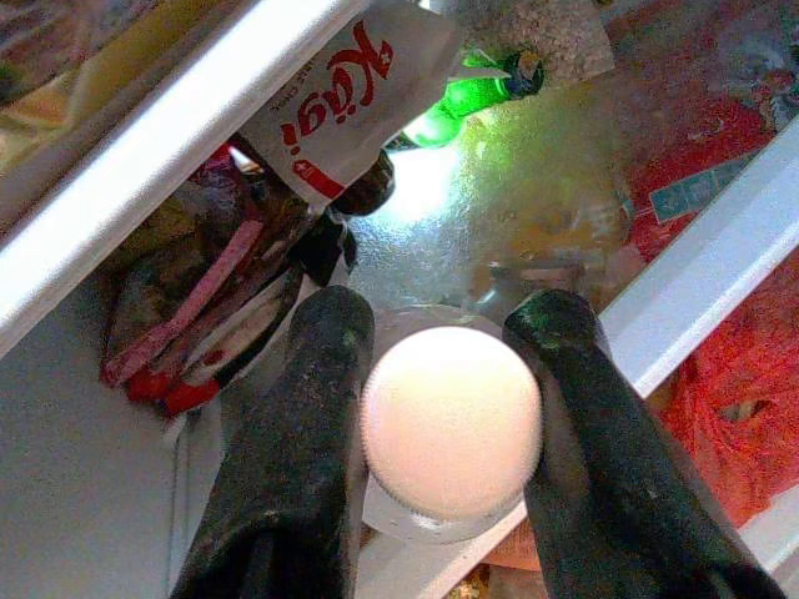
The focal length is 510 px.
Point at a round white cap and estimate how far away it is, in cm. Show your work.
Location: (451, 418)
Endpoints: (451, 327), (451, 521)
Span in pixels = 521 - 327 = 194 px
Real span ≈ 2.8 cm
Depth = focal length · real span / span in pixels = 510 · 2.8 / 194 = 7.4 cm
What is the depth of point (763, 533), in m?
0.27
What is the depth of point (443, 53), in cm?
29.0
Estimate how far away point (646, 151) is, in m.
0.30
